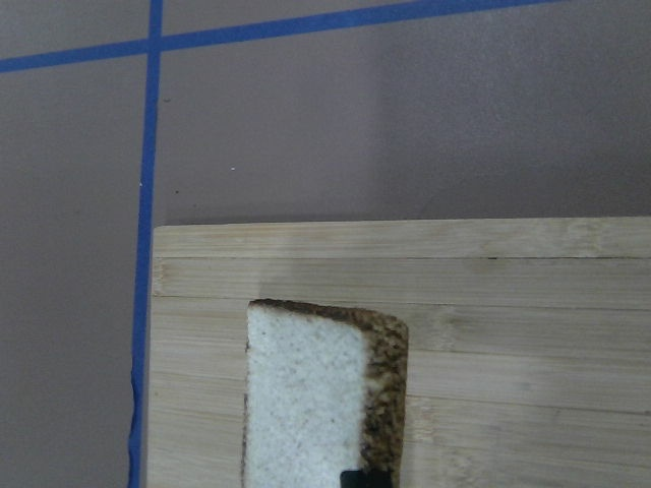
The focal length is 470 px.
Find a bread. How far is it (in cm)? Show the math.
Position in the image: (310, 398)
Edge pixels: (246, 393), (405, 397)
Apparent size = √((405 − 246)² + (397 − 393)²) = 159 px
True size ≈ 5.6 cm
Depth = focal length × true size ÷ apparent size = 470 × 5.6 ÷ 159 = 16.6 cm
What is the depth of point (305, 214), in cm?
27.7
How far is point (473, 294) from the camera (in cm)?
22.9
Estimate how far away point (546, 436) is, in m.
0.216
